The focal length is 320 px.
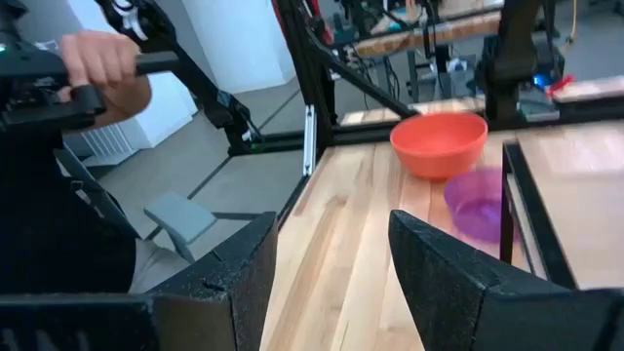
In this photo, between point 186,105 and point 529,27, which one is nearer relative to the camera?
point 529,27

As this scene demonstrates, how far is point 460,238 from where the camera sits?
414mm

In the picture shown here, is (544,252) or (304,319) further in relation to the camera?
(304,319)

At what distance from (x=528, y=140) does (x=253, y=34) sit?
14.780ft

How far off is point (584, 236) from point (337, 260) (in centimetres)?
28.9

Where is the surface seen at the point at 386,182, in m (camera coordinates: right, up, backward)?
(0.136, -0.014, -0.567)

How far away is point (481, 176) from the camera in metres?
0.479

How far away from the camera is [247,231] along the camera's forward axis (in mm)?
87

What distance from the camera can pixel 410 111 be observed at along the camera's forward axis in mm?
654

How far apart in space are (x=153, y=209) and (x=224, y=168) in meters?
2.184

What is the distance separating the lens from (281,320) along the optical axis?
1.272 feet

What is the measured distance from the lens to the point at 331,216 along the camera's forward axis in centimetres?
53.0

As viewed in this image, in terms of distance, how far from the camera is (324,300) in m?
0.394

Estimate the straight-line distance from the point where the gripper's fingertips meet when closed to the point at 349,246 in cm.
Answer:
36.5

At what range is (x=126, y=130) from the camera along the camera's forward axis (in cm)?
397.6

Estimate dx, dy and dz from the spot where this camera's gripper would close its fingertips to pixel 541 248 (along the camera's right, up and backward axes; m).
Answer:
(0.111, -0.020, -0.057)

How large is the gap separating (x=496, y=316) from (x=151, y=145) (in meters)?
4.567

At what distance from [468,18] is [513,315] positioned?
173.9cm

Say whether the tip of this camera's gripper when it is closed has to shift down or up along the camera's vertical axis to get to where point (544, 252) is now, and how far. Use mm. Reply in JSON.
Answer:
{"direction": "down", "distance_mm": 22}

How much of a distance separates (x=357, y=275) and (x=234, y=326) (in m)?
0.374

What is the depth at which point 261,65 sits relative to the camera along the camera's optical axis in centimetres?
468.8

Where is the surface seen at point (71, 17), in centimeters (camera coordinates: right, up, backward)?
(-243.1, 160.9, -320.6)

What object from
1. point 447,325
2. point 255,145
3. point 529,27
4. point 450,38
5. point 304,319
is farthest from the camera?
point 450,38

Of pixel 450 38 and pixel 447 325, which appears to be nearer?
pixel 447 325

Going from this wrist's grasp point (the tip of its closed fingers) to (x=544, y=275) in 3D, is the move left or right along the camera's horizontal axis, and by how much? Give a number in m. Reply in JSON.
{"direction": "right", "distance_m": 0.106}

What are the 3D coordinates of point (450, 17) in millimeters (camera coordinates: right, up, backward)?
(671, 753, -1504)

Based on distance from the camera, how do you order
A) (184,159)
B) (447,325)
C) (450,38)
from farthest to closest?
(184,159) > (450,38) > (447,325)
